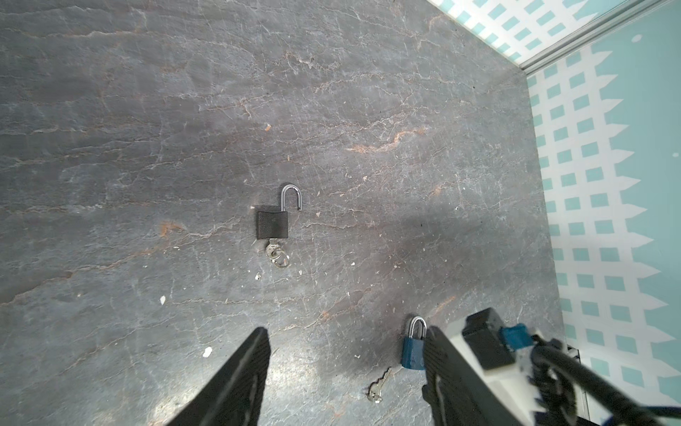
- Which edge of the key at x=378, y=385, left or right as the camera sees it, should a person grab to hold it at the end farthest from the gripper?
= right
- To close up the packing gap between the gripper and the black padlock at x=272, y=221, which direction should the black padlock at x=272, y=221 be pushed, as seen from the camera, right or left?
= right
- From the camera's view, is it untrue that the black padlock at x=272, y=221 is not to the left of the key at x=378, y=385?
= yes
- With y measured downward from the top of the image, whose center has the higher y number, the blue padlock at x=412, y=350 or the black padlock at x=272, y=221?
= the blue padlock
